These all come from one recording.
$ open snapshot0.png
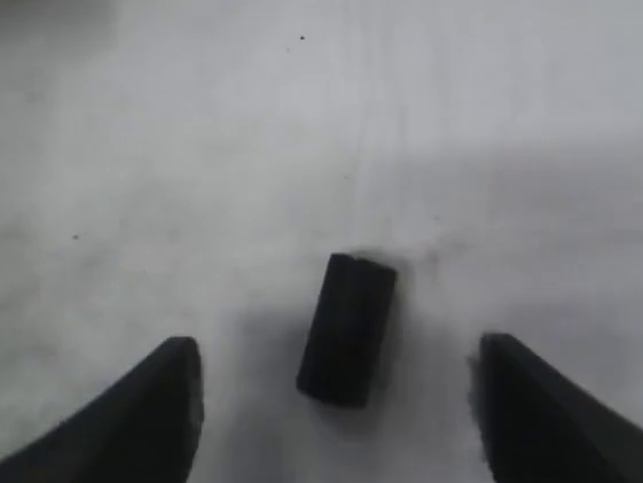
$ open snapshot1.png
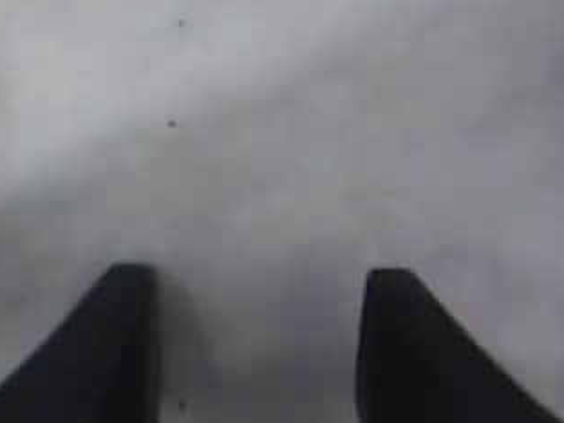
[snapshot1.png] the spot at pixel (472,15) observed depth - 13 centimetres
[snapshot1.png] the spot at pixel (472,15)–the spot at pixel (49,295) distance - 7 centimetres
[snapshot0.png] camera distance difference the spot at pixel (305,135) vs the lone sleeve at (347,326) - 2 centimetres
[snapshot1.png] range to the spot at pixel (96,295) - 10 centimetres
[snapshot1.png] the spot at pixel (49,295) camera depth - 12 centimetres
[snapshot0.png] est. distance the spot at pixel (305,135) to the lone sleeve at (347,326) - 6 centimetres
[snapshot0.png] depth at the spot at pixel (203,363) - 15 centimetres
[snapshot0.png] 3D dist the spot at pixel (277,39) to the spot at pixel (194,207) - 5 centimetres
